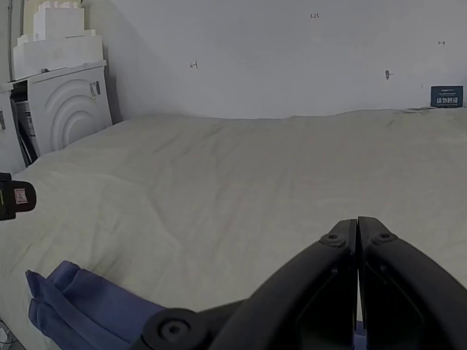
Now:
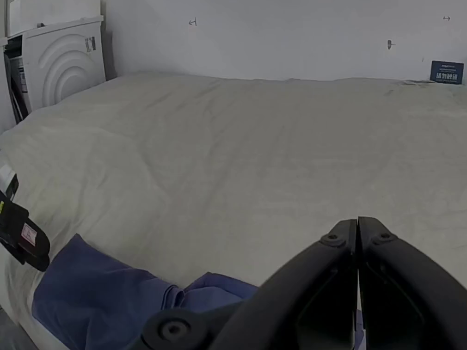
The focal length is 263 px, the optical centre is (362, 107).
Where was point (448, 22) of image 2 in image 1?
[443, 46]
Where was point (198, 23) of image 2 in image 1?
[199, 66]
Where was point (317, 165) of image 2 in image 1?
[321, 204]
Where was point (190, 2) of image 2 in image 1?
[189, 45]
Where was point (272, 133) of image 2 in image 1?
[276, 175]
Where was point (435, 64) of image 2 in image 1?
[434, 89]
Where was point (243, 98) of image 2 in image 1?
[247, 140]
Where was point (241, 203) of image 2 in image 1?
[248, 246]
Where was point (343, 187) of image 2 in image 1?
hidden
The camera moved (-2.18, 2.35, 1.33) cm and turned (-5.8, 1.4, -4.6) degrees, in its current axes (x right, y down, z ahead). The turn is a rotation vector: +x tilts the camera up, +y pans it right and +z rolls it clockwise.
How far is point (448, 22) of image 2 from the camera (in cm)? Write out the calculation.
Same point in image 1: (443, 46)
Lens distortion: too large to triangulate
Depth by eye ≈ 120.4 cm
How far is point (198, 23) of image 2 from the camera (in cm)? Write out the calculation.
Same point in image 1: (199, 66)
Lens distortion: too large to triangulate
Depth by eye ≈ 110.5 cm
